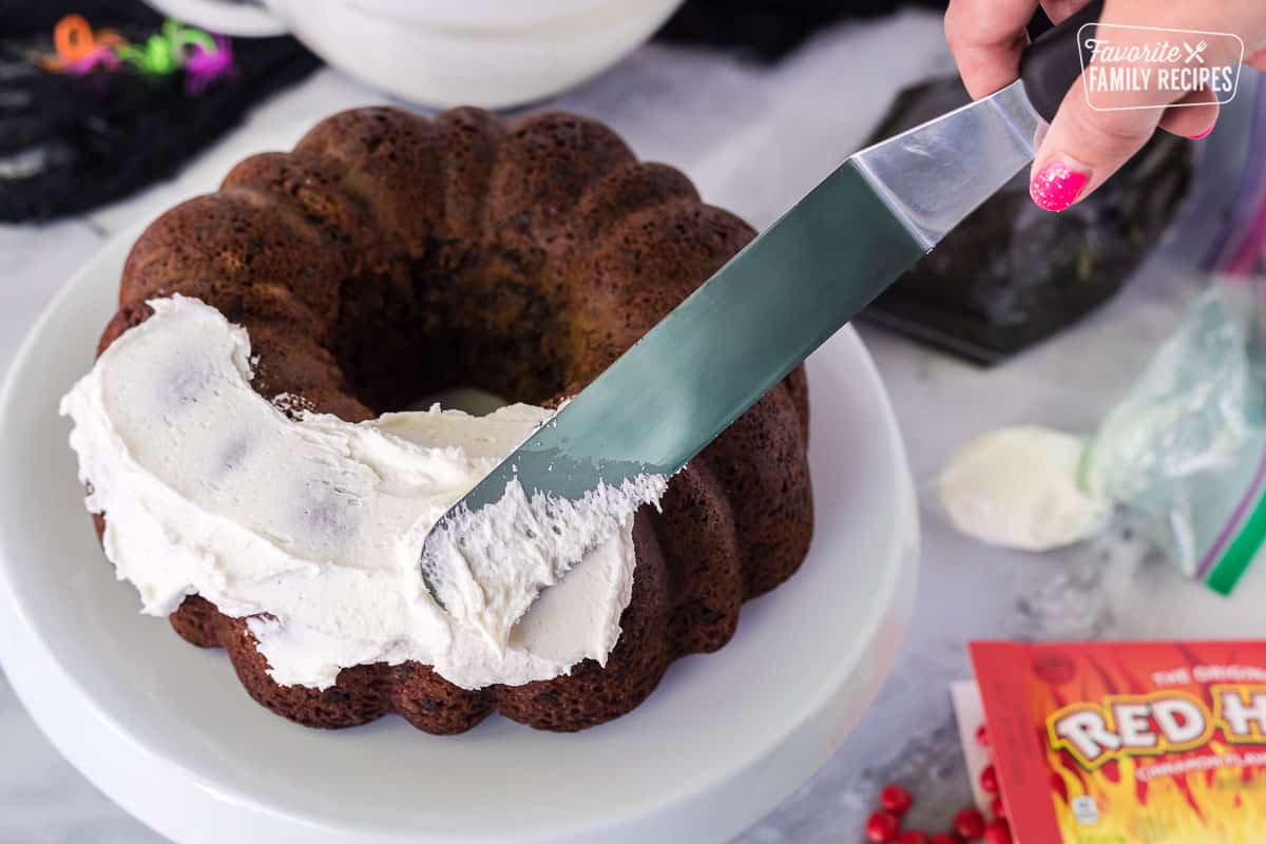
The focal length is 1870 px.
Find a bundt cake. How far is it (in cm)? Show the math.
Pixel: (501, 321)
Edge pixels: (284, 153), (734, 624)
Apparent size = √((734 - 284)² + (624 - 153)²) = 651 px
Physical size ≈ 23.0 cm
Depth = focal length × physical size / apparent size = 1870 × 23.0 / 651 = 66.1 cm
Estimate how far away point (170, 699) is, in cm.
60.3
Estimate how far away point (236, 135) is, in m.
0.868
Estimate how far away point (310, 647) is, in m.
0.571
